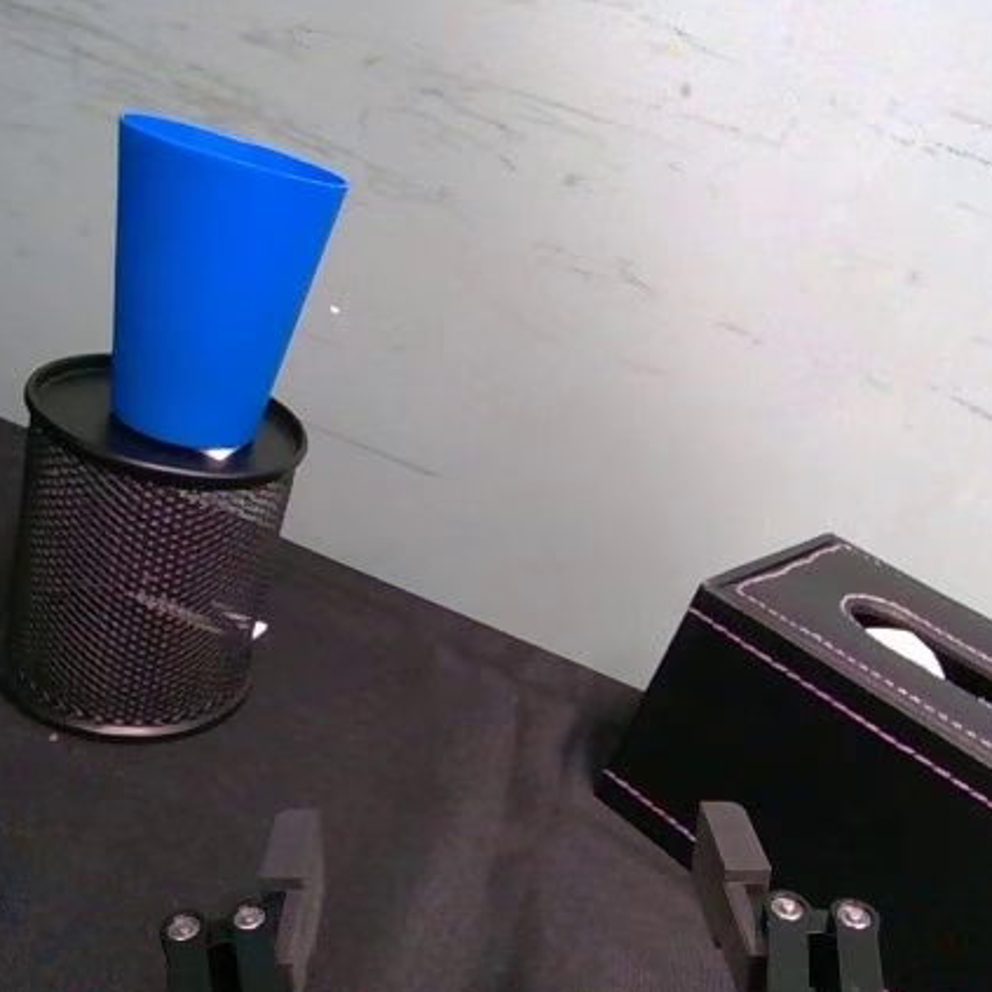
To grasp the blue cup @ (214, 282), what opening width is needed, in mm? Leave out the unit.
50
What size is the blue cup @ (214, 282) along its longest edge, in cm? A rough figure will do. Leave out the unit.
9
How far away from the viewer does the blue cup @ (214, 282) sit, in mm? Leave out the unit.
239
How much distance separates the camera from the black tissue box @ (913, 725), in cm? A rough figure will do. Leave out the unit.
26
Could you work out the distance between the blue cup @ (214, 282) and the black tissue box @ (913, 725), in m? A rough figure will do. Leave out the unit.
0.23
